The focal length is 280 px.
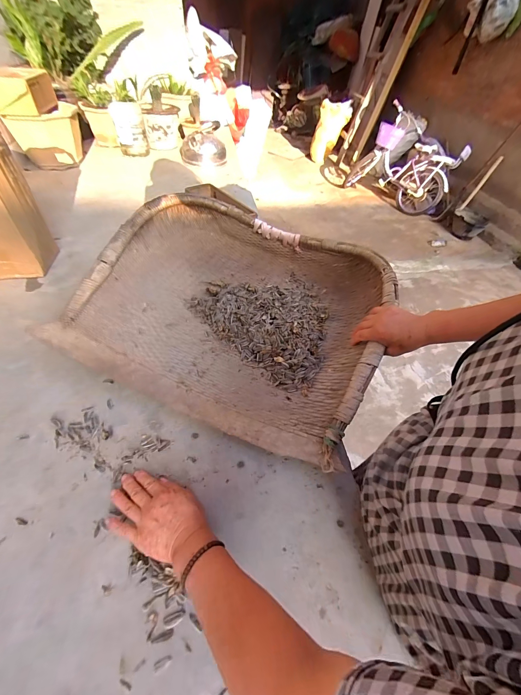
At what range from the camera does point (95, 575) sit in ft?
1.22

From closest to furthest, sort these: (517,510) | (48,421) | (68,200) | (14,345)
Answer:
(517,510) < (48,421) < (14,345) < (68,200)

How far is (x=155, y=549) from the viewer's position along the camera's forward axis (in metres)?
0.38

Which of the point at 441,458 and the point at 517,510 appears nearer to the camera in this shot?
the point at 517,510

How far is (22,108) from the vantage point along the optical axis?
3.246ft

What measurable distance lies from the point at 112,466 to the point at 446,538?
0.46 m

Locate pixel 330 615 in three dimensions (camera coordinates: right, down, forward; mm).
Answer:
(90, 345, 361)

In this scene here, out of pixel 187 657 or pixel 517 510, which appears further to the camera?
pixel 187 657

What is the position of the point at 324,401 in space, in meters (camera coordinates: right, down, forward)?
(0.121, 0.100, 0.527)

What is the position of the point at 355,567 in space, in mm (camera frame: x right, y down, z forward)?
(135, 312, 398)

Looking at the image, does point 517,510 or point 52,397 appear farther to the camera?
point 52,397

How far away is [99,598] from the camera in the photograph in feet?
1.17

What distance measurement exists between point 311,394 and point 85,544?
1.375 feet

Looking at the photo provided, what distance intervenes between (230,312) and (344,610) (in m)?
0.55

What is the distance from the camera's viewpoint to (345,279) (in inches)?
30.61

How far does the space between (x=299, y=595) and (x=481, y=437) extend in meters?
0.33

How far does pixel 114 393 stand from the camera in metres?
0.55

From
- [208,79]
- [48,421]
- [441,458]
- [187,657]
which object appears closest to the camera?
[441,458]

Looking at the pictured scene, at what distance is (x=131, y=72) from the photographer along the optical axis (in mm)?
1768

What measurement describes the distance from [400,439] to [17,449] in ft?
1.94

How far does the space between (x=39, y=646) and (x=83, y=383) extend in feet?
1.21

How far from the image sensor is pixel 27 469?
0.45 metres

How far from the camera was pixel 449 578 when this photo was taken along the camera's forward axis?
0.18 m
